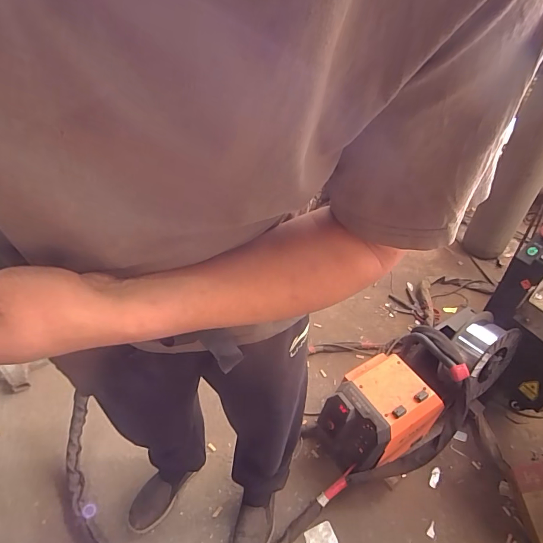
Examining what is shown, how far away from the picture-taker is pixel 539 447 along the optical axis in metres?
1.18

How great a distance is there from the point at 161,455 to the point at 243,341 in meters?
0.77

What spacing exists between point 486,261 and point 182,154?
84.91 inches

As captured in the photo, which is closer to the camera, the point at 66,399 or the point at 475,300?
the point at 66,399

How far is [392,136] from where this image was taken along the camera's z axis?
0.813ft

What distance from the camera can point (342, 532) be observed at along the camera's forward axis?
3.357 feet

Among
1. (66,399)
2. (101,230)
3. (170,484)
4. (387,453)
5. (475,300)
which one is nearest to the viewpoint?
(101,230)

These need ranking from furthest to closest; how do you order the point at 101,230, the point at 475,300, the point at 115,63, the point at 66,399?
the point at 475,300 > the point at 66,399 > the point at 101,230 > the point at 115,63

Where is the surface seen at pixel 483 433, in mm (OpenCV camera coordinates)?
(763, 581, 1213)

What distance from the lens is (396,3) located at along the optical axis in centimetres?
19.1

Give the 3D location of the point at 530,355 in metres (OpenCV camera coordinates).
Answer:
(0.875, 0.284, 1.157)

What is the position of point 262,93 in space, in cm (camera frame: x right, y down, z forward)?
(-0.2, -8.2, 19.4)

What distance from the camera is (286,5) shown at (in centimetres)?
17.2

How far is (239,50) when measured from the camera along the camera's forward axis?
0.18 metres

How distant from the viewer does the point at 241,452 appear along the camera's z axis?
0.88 m

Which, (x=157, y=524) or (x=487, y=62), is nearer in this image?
(x=487, y=62)

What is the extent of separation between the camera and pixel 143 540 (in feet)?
3.41

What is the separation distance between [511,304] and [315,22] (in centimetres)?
118.7

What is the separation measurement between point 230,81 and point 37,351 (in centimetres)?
21.2

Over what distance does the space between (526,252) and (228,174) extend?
3.792ft

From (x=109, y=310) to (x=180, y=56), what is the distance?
6.72 inches

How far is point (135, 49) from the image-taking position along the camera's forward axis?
18.8cm

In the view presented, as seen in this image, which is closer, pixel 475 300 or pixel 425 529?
pixel 425 529
